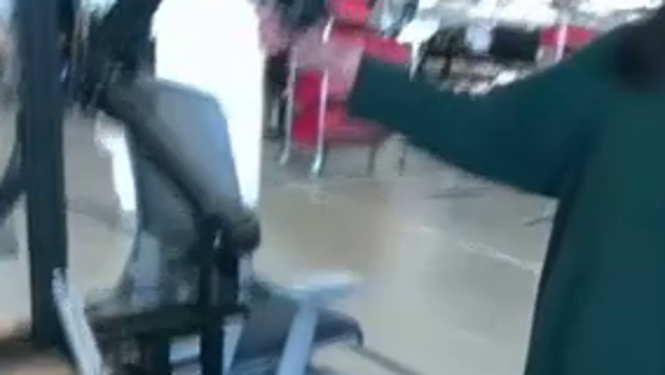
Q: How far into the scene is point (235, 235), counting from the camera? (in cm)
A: 108.9 centimeters, roughly.
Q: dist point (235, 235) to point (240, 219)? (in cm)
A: About 2.5 centimeters.
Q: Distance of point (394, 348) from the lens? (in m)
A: Depth: 3.235 meters.
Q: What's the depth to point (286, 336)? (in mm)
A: Around 1811 millimeters.
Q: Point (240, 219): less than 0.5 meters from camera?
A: no
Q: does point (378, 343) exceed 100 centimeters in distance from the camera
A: yes
